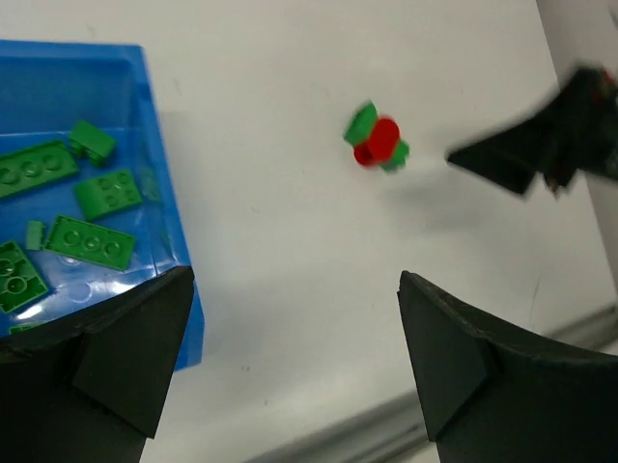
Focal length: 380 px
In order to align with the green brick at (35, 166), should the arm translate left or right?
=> Going by the photo, left.
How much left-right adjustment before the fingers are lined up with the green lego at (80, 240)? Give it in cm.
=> Should be 18.8 centimetres left.
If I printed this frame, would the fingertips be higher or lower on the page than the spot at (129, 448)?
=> The fingertips are higher in the frame.
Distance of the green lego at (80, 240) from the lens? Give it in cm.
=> Estimated at 31.8 centimetres.
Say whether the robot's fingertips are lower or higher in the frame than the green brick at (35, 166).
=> In the frame, the robot's fingertips appear lower than the green brick at (35, 166).
